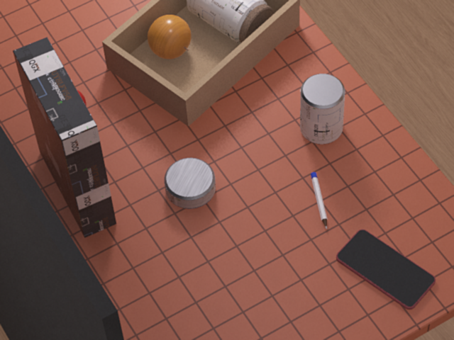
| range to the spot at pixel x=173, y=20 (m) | 2.35 |
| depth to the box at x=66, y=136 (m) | 1.97 |
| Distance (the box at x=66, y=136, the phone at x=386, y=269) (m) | 0.56 |
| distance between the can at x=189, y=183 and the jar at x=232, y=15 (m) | 0.33 |
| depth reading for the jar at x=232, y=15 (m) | 2.36 |
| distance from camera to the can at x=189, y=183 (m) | 2.21 |
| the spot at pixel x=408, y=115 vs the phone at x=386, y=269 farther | spot at pixel x=408, y=115 |
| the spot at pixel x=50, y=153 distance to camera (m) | 2.17 |
